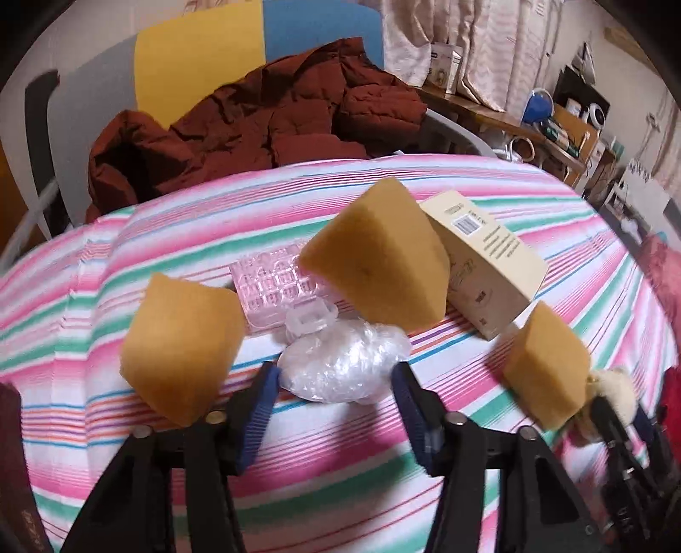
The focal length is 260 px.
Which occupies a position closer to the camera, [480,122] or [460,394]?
[460,394]

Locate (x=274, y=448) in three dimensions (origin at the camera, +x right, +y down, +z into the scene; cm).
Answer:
(-3.0, 7.6, 11.3)

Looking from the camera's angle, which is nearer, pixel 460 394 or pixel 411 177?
pixel 460 394

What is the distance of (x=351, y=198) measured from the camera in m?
0.238

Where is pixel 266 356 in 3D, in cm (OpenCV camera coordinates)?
(-3.9, 3.4, 14.3)

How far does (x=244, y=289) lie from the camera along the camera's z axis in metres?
0.131

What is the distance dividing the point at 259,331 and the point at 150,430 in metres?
0.093

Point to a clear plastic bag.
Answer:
[341,366]

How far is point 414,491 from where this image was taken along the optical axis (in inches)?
4.02

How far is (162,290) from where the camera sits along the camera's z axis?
117 millimetres

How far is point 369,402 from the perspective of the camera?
0.128 metres

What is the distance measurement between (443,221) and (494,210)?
0.559 ft

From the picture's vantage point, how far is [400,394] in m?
0.102

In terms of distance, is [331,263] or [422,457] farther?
[331,263]

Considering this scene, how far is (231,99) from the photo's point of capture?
48.0 centimetres

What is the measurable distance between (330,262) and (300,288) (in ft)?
0.096

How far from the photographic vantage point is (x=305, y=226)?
21.0cm

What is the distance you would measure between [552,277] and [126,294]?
39.5cm
